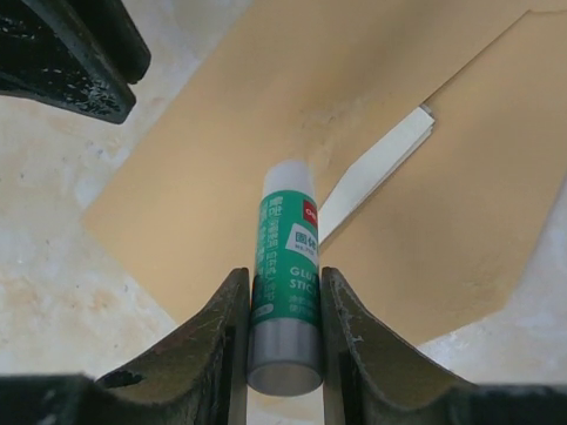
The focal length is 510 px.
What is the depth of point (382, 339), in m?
0.092
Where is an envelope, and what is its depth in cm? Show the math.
Location: (406, 15)
Opposite edges: (226, 36), (520, 275)
Size in the image = √((520 - 226)² + (275 - 36)²) = 379 px
Actual size ≈ 16.6 cm
Distance from the camera = focal length × actual size / size in the image = 510 × 16.6 / 379 = 22.3 cm
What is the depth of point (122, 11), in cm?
15.3
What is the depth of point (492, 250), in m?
0.216
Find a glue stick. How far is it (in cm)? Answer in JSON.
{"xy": [285, 342], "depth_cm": 12.2}
